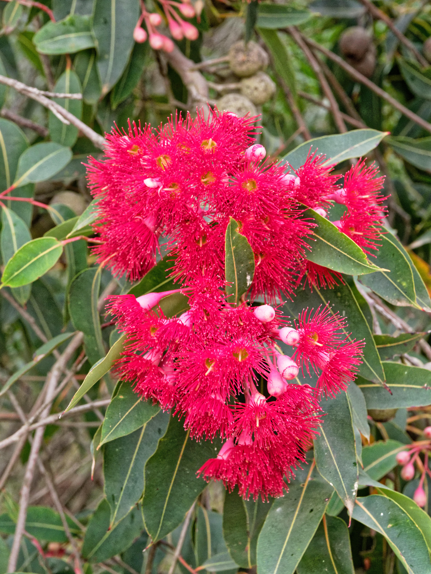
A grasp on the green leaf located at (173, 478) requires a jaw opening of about 3.3 cm.
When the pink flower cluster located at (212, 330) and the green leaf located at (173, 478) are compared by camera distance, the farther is the green leaf.
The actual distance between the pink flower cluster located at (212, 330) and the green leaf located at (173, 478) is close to 10.5 cm.
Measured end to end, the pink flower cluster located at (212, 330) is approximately 18.9 cm.
